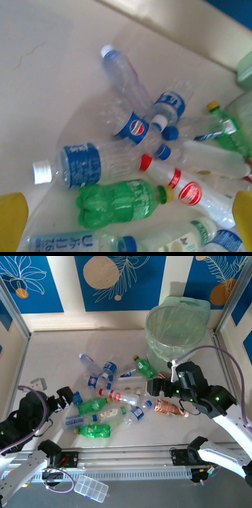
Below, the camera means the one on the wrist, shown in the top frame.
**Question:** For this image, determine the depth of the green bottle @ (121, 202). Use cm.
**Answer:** 29.1 cm

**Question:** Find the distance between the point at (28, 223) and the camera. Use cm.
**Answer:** 28.0 cm

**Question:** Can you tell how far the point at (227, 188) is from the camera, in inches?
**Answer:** 16.2 in

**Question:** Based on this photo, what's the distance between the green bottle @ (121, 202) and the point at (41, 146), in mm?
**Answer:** 154 mm

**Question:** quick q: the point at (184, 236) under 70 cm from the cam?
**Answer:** yes

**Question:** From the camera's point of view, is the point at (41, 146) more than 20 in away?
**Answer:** no

